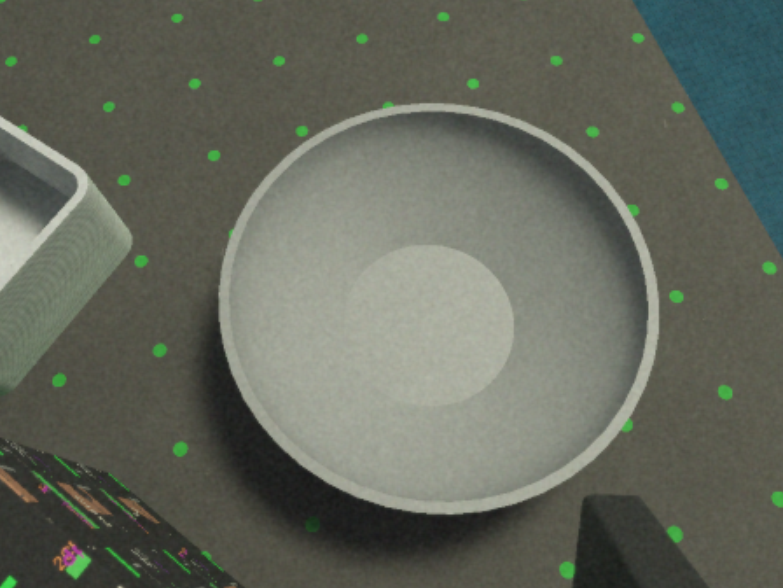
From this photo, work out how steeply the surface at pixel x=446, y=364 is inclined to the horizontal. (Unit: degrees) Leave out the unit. 0
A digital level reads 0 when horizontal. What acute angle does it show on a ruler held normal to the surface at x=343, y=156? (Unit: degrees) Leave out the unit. 33
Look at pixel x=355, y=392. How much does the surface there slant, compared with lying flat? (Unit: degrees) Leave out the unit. 34
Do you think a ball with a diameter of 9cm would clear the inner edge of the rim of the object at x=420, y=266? yes
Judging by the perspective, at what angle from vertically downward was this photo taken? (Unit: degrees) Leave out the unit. 21
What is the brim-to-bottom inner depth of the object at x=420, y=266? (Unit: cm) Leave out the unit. 4
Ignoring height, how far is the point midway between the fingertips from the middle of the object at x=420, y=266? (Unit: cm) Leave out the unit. 11
